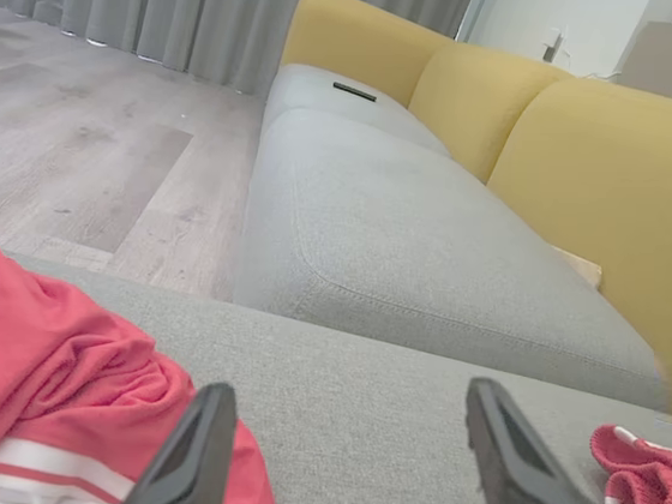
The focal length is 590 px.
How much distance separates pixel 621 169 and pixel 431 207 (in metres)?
0.43

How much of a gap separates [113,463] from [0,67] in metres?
2.49

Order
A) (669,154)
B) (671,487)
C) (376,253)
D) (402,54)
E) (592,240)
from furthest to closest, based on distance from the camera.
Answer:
(402,54) → (592,240) → (669,154) → (376,253) → (671,487)

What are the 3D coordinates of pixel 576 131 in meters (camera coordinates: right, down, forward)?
(0.534, -0.264, 1.344)

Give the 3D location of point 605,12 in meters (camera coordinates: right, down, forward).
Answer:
(0.886, -0.780, 2.035)

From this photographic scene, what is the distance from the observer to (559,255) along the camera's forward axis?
1067 mm

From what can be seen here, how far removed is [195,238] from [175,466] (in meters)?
1.43

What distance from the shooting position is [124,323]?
10.41 inches

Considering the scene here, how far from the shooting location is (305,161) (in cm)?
106.4

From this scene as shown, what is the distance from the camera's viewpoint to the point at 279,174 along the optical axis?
1.05 m

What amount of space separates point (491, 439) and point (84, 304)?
7.96 inches

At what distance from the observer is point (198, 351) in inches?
14.02

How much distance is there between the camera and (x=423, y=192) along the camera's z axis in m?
1.04

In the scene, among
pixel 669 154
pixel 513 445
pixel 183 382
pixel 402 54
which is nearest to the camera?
pixel 513 445

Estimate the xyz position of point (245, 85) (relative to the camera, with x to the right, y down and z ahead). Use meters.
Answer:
(-0.534, -0.972, 3.697)

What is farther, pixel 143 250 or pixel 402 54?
pixel 402 54

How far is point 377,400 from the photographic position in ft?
1.20

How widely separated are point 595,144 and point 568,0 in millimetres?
1338

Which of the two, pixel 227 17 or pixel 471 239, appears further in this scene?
pixel 227 17

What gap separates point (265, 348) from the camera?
390 mm

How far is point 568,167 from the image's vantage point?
132.3cm

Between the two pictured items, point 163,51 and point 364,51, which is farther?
point 163,51

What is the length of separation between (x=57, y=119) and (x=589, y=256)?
1.65 metres
